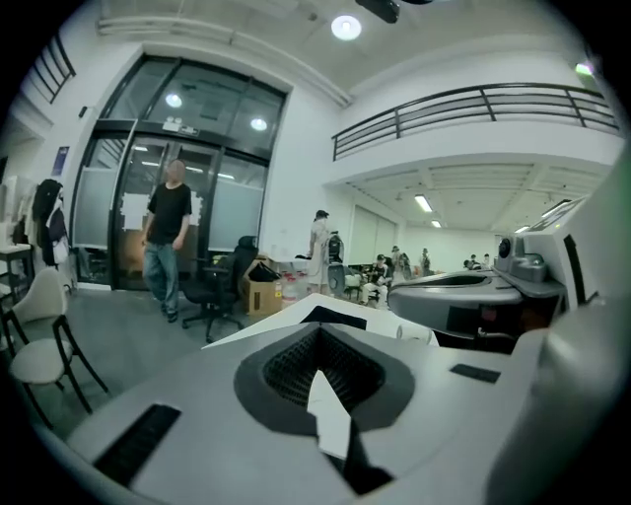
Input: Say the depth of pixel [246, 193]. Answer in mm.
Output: The camera is 2489 mm from pixel [246, 193].
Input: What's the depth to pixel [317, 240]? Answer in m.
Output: It's 2.152 m away.
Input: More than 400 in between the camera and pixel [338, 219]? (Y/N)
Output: N
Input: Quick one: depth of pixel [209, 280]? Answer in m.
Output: It's roughly 1.389 m from the lens.
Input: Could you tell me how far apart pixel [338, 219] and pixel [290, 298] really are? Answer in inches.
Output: roughly 90.3 in
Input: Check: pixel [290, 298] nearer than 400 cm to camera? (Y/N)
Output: Y
